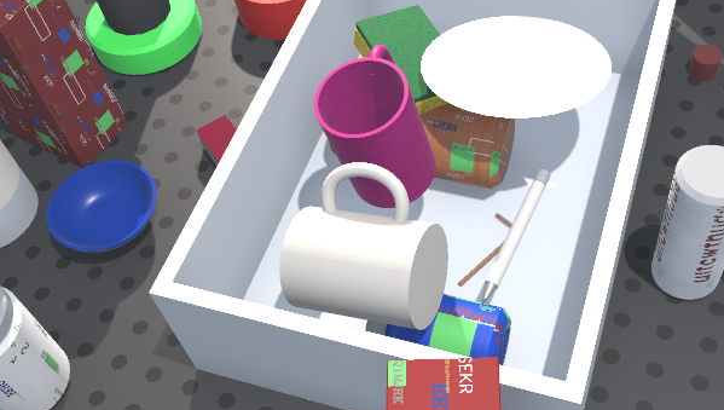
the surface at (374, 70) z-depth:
0.68 meters
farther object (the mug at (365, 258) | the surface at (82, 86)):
The surface at (82, 86)
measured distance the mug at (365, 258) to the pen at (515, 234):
0.14 meters
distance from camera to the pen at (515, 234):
0.69 meters
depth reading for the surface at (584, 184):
0.79 meters
